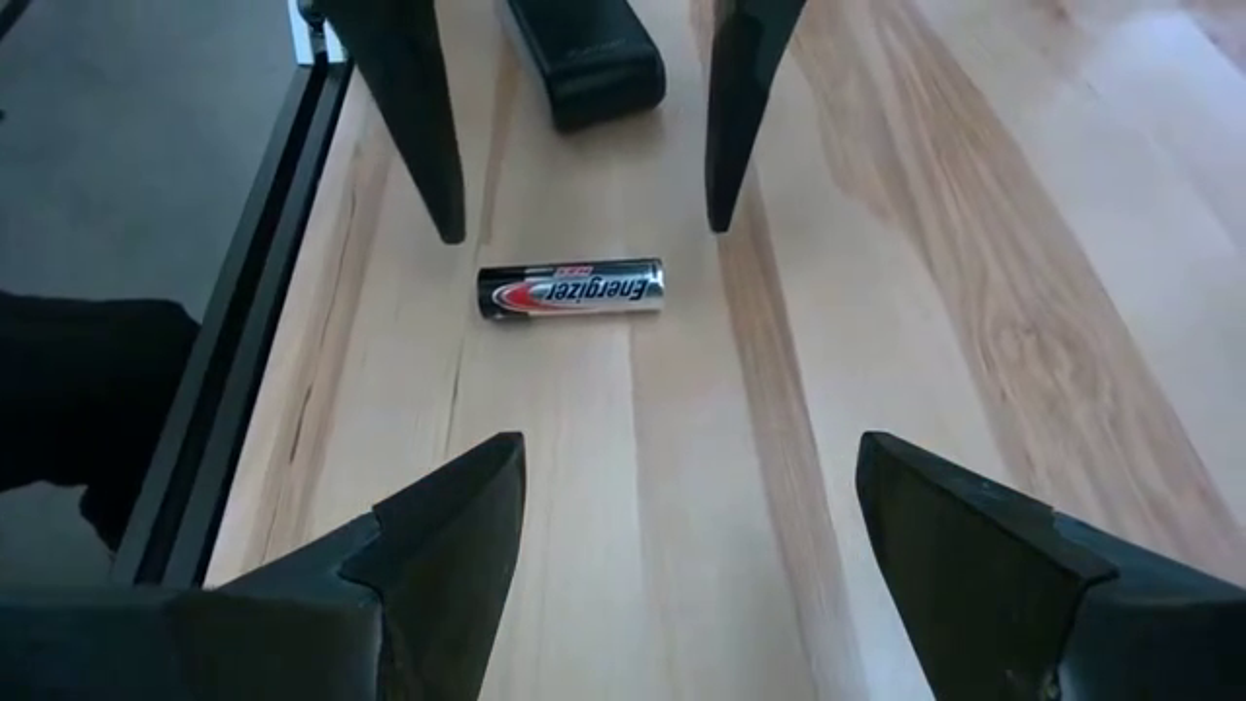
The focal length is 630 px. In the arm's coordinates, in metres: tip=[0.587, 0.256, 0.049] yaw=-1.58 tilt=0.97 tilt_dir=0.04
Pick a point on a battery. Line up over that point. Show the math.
Battery: at (604, 285)
Spot straight below the gripper: (688, 541)
Gap right in the image ≈ -0.021 m
Gap up in the image ≈ 0.066 m
Image right, in the arm's axes = (cos(yaw), sin(yaw)) = (cos(-1.58), sin(-1.58)) = (-0.009, -1.000)
Image up, in the arm's axes = (-sin(yaw), cos(yaw)) = (1.000, -0.009)
Move = gap right × image right + gap up × image up = -0.021 × (-0.009, -1.000) + 0.066 × (1.000, -0.009) = (0.066, 0.020) m
New position = tip + move = (0.587, 0.256) + (0.066, 0.020) = (0.653, 0.276) m
Length of the move = √(0.066² + 0.020²) = 0.069 m
Lined up to begin with (within 0.02 m)? 0.069 ≥ 0.02, so no
